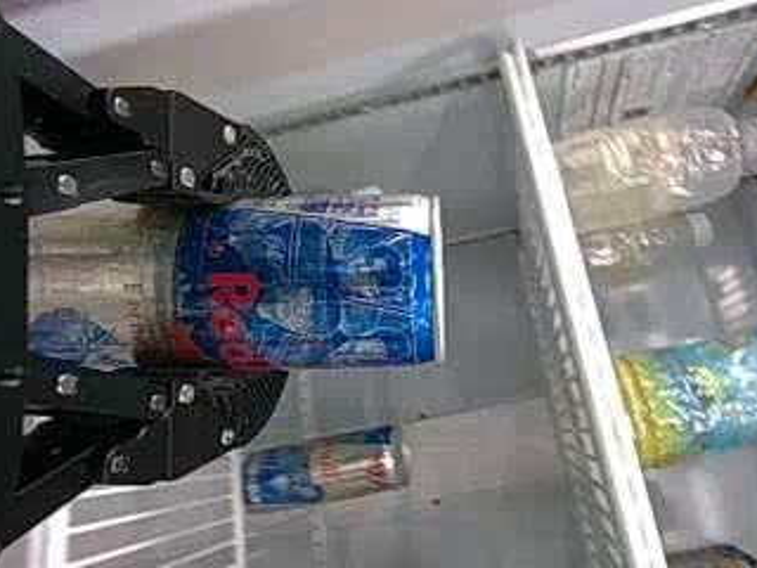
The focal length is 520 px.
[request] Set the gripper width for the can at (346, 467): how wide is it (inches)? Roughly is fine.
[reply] About 2 inches.
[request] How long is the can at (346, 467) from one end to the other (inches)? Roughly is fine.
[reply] About 5 inches.
